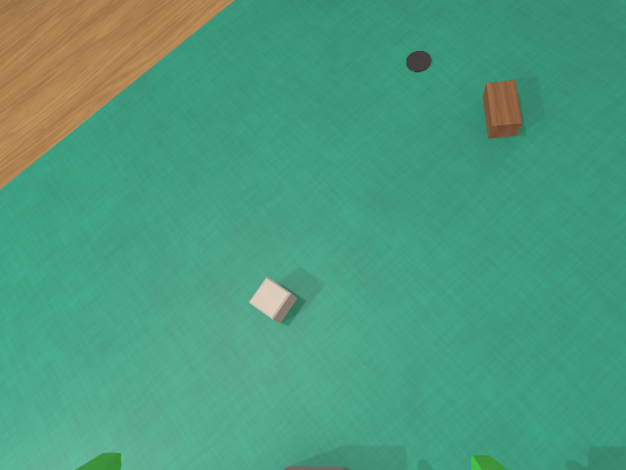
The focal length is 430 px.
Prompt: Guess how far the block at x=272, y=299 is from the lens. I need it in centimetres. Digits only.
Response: 35.1

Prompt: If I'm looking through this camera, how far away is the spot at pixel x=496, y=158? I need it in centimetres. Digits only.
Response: 38.1

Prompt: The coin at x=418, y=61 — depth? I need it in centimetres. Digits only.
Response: 42.7

